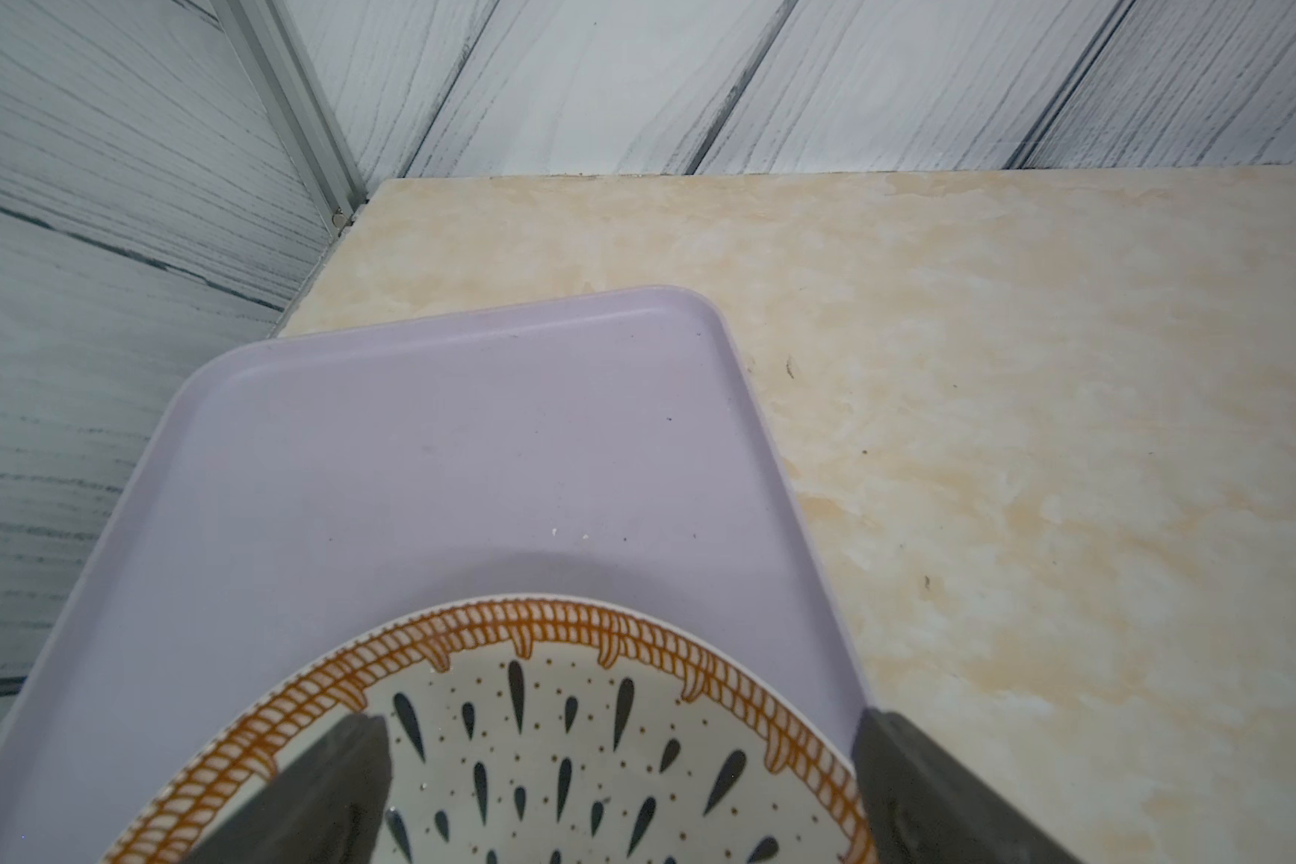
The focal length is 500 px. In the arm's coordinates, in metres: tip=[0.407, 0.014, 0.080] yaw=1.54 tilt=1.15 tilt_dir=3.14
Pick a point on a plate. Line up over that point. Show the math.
Plate: at (570, 705)
Spot straight below the gripper: (612, 767)
Offset right in the image ≈ -0.011 m
Offset up in the image ≈ 0.015 m
Image right, in the arm's axes = (cos(yaw), sin(yaw)) = (cos(1.54), sin(1.54)) = (0.031, 1.000)
Image up, in the arm's axes = (-sin(yaw), cos(yaw)) = (-1.000, 0.031)
Move = offset right × image right + offset up × image up = -0.011 × (0.031, 1.000) + 0.015 × (-1.000, 0.031) = (-0.015, -0.011) m
Target = tip + move = (0.407, 0.014) + (-0.015, -0.011) = (0.392, 0.003) m
Length of the move = √((-0.015)² + (-0.011)²) = 0.019 m
Lined up before moving (within 0.02 m)? 0.019 < 0.02, so yes
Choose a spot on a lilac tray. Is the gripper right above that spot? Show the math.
Lilac tray: at (453, 433)
Spot straight below the gripper: (612, 767)
Offset right in the image ≈ -0.070 m
Offset up in the image ≈ 0.121 m
Image right, in the arm's axes = (cos(yaw), sin(yaw)) = (cos(1.54), sin(1.54)) = (0.031, 1.000)
Image up, in the arm's axes = (-sin(yaw), cos(yaw)) = (-1.000, 0.031)
Move = offset right × image right + offset up × image up = -0.070 × (0.031, 1.000) + 0.121 × (-1.000, 0.031) = (-0.123, -0.066) m
Target = tip + move = (0.407, 0.014) + (-0.123, -0.066) = (0.284, -0.052) m
Length of the move = √((-0.123)² + (-0.066)²) = 0.140 m
Lined up (within 0.02 m)? 0.140 ≥ 0.02, so no
